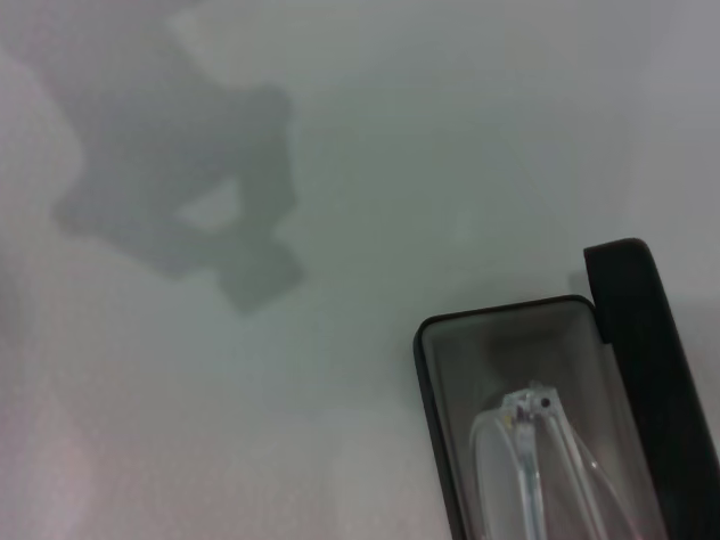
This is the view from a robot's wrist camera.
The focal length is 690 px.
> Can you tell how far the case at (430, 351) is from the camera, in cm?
About 23.6 cm from the camera.
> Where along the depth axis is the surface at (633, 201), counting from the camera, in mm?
That's 274 mm.
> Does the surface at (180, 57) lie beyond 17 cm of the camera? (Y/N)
Y.
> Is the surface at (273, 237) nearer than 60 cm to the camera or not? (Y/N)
Y.
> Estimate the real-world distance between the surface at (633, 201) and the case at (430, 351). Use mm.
Around 108 mm.
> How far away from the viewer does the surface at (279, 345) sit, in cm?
The surface at (279, 345) sits about 24.3 cm away.
